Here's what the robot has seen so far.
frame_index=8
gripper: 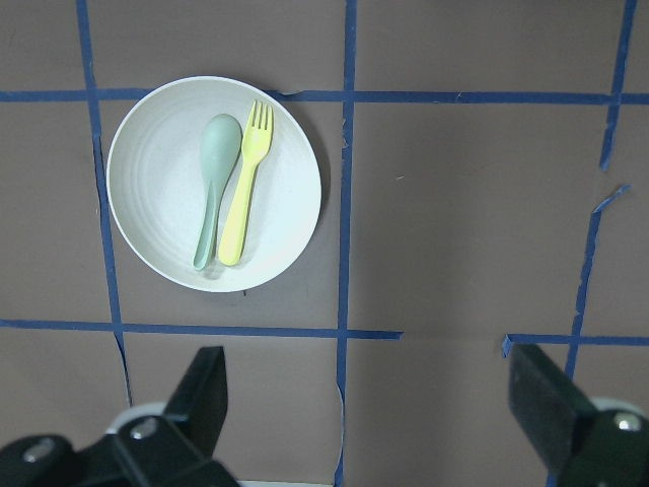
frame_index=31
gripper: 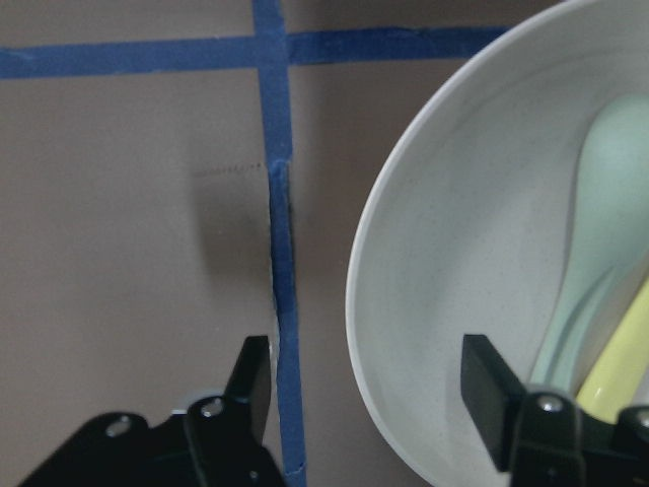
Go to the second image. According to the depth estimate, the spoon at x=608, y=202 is 173 millimeters from the camera.
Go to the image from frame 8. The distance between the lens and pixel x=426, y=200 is 456 millimeters.
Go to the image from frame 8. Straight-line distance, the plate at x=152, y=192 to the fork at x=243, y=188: 93 millimeters.
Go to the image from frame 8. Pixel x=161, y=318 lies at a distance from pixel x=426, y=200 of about 301 millimeters.
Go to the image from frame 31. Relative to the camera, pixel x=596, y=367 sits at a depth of 193 millimeters.
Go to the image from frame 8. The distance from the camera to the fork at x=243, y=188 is 451 millimeters.
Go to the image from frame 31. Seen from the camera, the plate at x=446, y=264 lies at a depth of 190 millimeters.
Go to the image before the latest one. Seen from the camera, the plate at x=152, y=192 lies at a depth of 464 millimeters.
